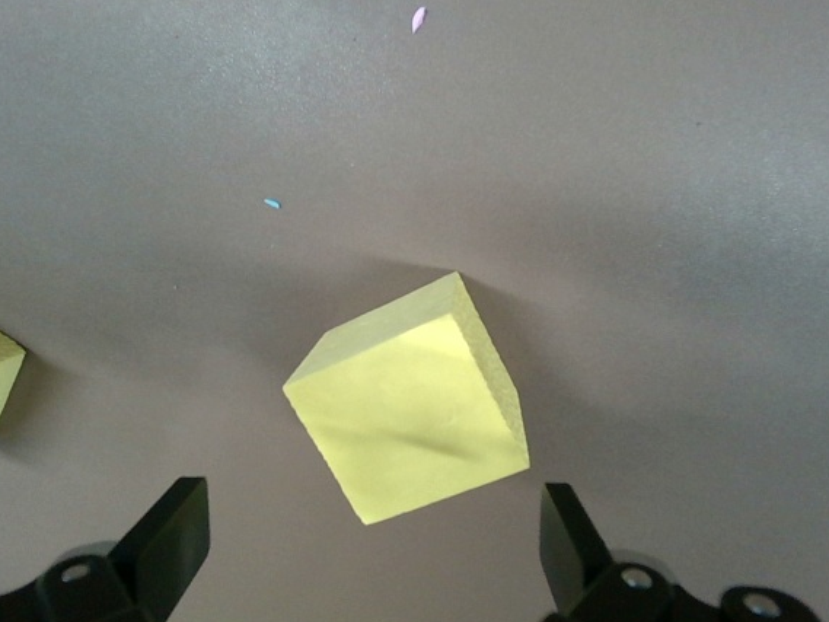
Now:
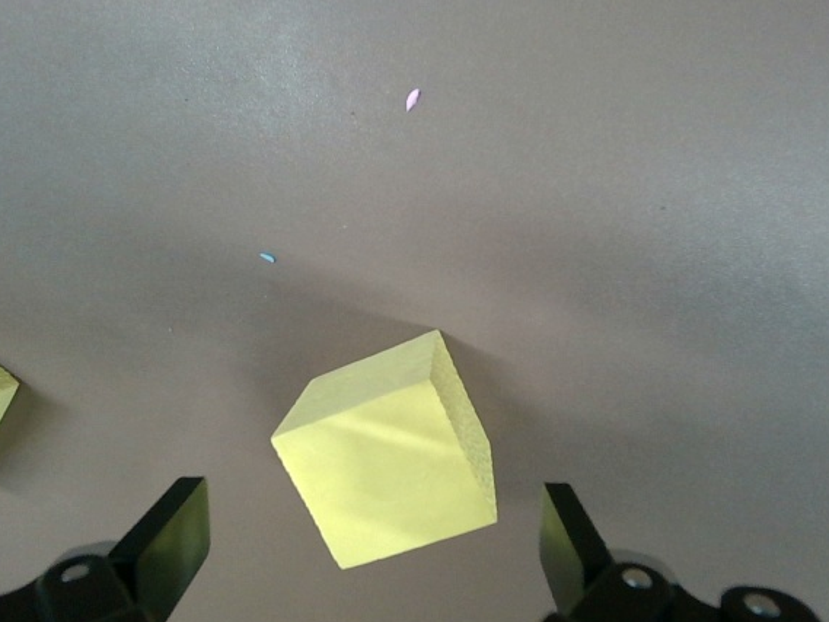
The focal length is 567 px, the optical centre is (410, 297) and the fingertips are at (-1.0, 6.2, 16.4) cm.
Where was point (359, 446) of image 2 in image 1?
[377, 392]
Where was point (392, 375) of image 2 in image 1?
[410, 316]
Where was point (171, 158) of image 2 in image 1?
[164, 102]
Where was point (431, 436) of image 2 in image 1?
[455, 377]
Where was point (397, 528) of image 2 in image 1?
[422, 478]
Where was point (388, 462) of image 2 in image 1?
[409, 408]
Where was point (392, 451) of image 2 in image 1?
[413, 396]
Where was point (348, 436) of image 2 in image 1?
[366, 381]
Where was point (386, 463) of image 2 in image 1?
[408, 410]
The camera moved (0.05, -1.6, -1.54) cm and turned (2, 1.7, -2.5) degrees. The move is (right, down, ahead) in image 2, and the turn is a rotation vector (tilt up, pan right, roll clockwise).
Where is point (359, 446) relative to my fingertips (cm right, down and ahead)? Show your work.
In image 1: (377, 392)
Lens distortion: small
With the camera's turn undone = (377, 392) rotated by (-2, -1.7, 2.5) degrees = (355, 411)
Shift in y = 411 − 446 = -35 px
Pixels from centre = 411 − 297 = 114 px
Depth = (focal length × move down − pixels from centre × move ahead) ÷ shift = (567 × (-1.6) − 114 × (-1.54)) ÷ (-35) = (-907.2 − (-175.56)) ÷ (-35) = -731.64 ÷ (-35) = 20.9 cm
Right of the camera = (x − centre x) × depth ÷ focal length = (359 − 410) × 20.9 ÷ 567 = -1.9 cm
Down from the camera = (y − centre y) × depth ÷ focal length = (446 − 297) × 20.9 ÷ 567 = 5.5 cm
Offset = (right, down, depth) − fingertips = (-1.9, 5.5, 20.9) − (-1.0, 6.2, 16.4) = (-0.9, -0.7, 4.5) cm
Would closing now pinch that exact spot? no
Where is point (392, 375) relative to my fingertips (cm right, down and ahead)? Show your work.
In image 1: (410, 316)
Lens distortion: small
With the camera's turn undone = (410, 316) rotated by (-2, -1.7, 2.5) degrees = (392, 335)
Shift in y = 335 − 375 = -40 px
Pixels from centre = 335 − 297 = 38 px
Depth = (focal length × move down − pixels from centre × move ahead) ÷ shift = (567 × (-1.6) − 38 × (-1.54)) ÷ (-40) = (-907.2 − (-58.52)) ÷ (-40) = -848.68 ÷ (-40) = 21.2 cm
Right of the camera = (x − centre x) × depth ÷ focal length = (392 − 410) × 21.2 ÷ 567 = -0.7 cm
Down from the camera = (y − centre y) × depth ÷ focal length = (375 − 297) × 21.2 ÷ 567 = 2.9 cm
Offset = (right, down, depth) − fingertips = (-0.7, 2.9, 21.2) − (-1.0, 6.2, 16.4) = (0.3, -3.3, 4.8) cm
Would closing now pinch that exact spot? no
